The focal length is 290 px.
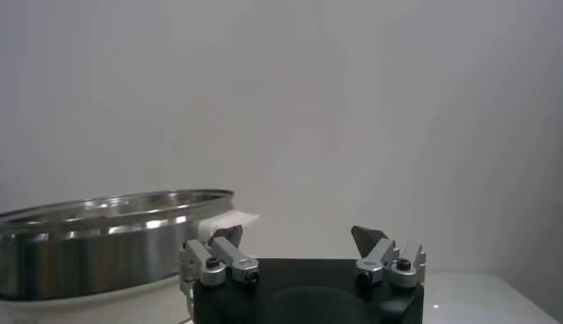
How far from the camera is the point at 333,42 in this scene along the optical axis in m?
0.628

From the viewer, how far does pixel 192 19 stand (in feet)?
2.259

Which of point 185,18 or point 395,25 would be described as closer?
point 395,25

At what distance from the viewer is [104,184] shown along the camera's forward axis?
791mm

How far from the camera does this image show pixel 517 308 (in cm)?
47.4

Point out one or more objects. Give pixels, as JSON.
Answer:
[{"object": "white cooker handle", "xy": [230, 220]}, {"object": "steamer", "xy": [97, 238]}]

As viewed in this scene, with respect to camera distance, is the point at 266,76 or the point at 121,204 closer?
the point at 121,204

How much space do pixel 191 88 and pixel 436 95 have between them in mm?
563

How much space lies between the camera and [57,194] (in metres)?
0.828

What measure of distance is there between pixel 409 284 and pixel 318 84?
0.553 meters

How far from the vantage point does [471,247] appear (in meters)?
0.595

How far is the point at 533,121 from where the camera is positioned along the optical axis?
1.835 ft

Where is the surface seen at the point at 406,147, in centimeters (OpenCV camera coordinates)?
(25.9, -3.4, 61.0)

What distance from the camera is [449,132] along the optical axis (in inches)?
23.28

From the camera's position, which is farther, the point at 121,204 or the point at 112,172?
the point at 112,172

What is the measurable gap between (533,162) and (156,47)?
0.883m

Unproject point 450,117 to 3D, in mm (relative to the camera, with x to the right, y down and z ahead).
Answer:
(342, -94, 589)

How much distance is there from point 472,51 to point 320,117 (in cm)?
33.0
